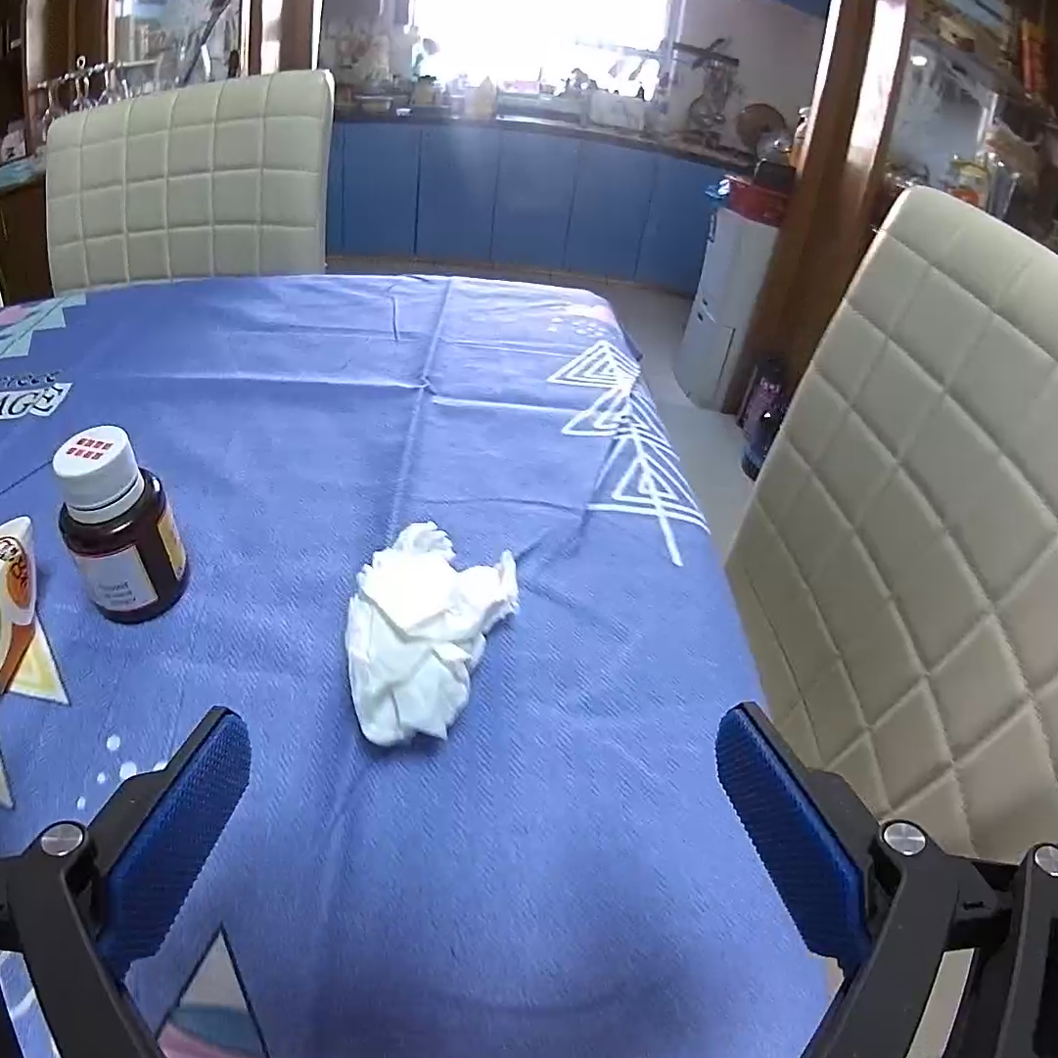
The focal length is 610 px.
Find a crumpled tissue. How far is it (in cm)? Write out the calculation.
Position in the image: (427, 631)
Opposite edges: (349, 599), (475, 666)
Apparent size = sqrt((475 - 349)**2 + (666 - 599)**2) = 143 px
Actual size ~ 4.5 cm
Distance = focal length * actual size / apparent size = 610 * 4.5 / 143 = 19.2 cm
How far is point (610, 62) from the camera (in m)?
2.339
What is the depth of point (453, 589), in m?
0.194
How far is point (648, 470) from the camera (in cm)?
30.5
